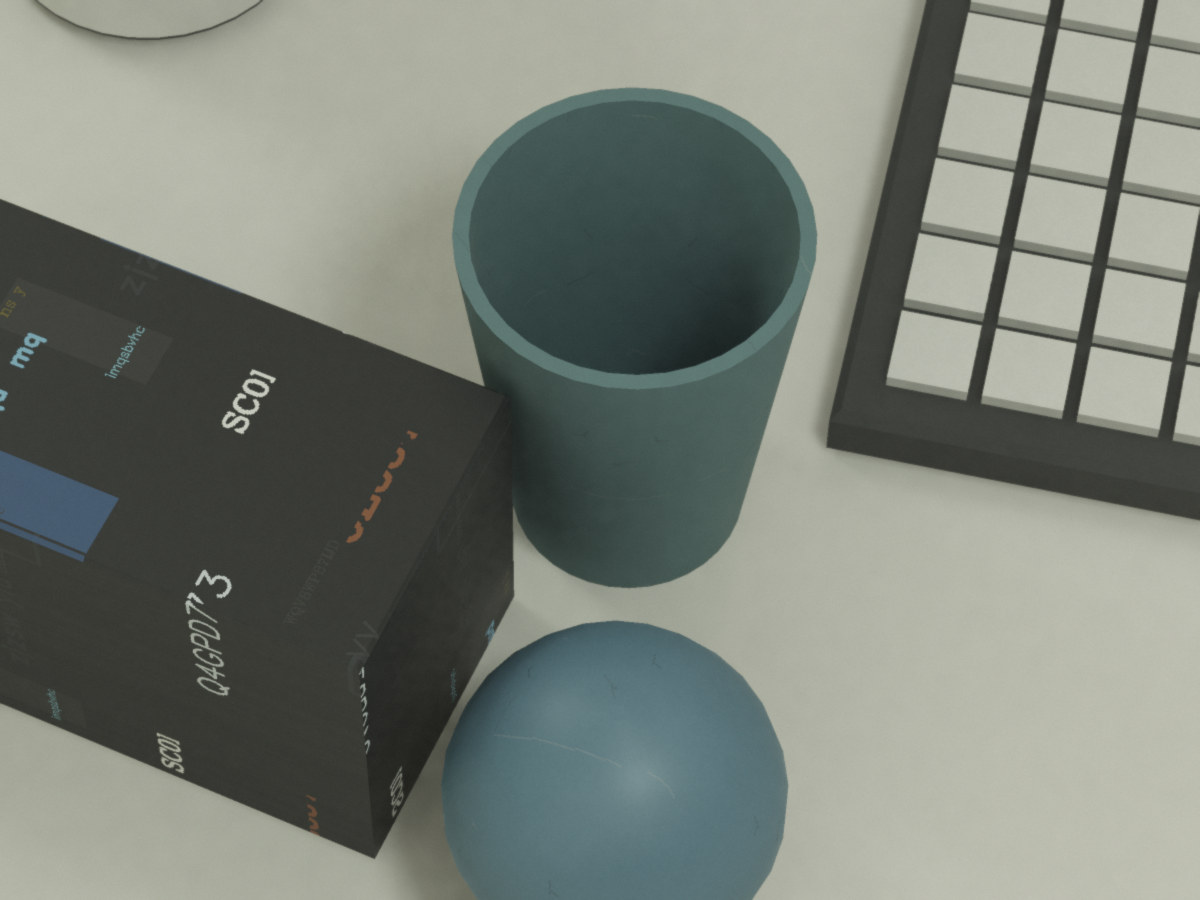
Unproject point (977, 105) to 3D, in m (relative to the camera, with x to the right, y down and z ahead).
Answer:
(0.077, -0.071, 0.851)

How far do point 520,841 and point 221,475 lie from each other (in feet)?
0.275

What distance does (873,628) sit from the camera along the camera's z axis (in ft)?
2.646

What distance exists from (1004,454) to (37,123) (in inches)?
8.47

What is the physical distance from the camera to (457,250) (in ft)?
2.446

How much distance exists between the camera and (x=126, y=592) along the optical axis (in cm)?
73.0

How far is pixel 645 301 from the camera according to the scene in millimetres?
808

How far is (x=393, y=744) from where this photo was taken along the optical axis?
0.759 m

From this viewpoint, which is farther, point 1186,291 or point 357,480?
point 1186,291

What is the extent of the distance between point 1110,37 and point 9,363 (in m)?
0.252

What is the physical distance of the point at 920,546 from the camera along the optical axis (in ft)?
2.678

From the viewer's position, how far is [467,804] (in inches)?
28.95

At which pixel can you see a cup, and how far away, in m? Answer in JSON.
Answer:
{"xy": [633, 288], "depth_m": 0.805}

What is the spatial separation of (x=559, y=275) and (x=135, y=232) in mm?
106

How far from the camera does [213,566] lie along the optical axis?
72.7cm

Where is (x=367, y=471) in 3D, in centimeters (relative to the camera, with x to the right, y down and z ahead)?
(-4.1, 0.4, 73.7)

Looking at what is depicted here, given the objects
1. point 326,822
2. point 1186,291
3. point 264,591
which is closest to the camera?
point 264,591
